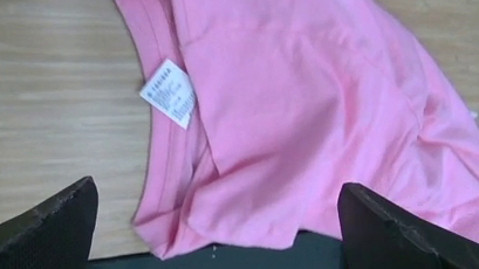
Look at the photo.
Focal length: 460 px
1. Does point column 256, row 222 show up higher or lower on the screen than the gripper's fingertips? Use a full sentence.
In the picture, point column 256, row 222 appears lower than the gripper's fingertips.
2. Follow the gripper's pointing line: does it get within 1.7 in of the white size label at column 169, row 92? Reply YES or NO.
NO.
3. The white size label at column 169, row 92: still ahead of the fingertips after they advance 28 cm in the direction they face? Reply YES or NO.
NO.
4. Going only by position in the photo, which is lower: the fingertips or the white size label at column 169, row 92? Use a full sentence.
In the photo, the fingertips appear lower than the white size label at column 169, row 92.
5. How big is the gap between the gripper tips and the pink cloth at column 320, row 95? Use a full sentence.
Measured at the fingertips, my distance to the pink cloth at column 320, row 95 is 19.2 cm.
